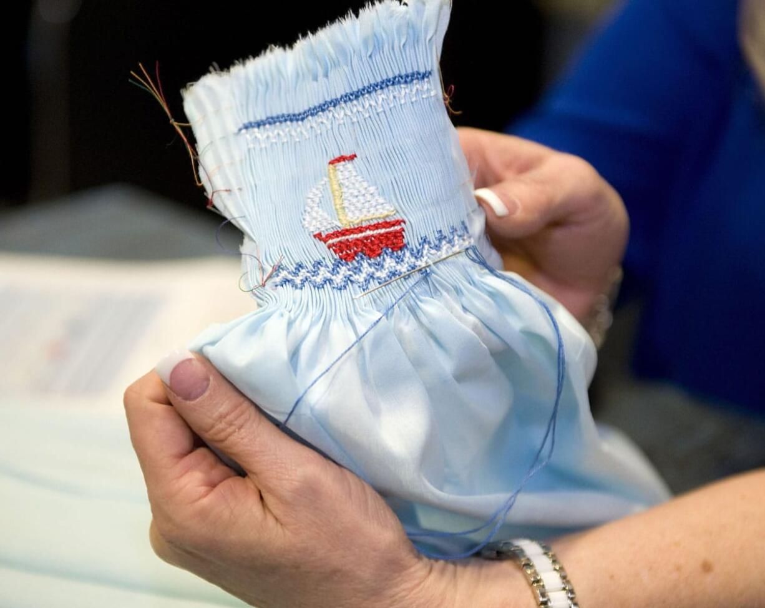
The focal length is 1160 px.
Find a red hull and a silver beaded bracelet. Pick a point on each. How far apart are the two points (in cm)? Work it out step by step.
Red hull: pixel (365, 240), depth: about 38.6 cm
Silver beaded bracelet: pixel (537, 570), depth: about 41.8 cm
Gap across the image: about 13.2 cm
Depth gap = 41.8 - 38.6 = 3.2 cm
Distance = sqrt(gap across the image^2 + depth gap^2) = sqrt(13.2^2 + 3.2^2) = 13.6 cm
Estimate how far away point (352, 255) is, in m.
0.39
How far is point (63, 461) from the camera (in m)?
0.52
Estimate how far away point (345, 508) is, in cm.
38.3
